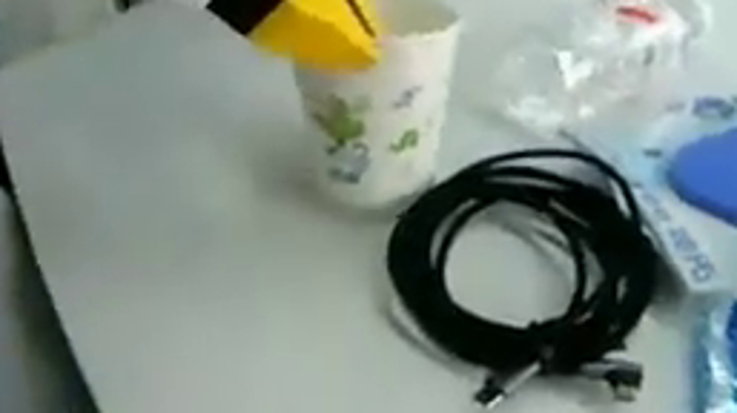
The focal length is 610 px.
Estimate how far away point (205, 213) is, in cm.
28.4
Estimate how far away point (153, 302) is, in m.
0.24
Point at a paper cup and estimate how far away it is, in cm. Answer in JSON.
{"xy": [374, 121], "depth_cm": 24.2}
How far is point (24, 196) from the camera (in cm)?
29.9
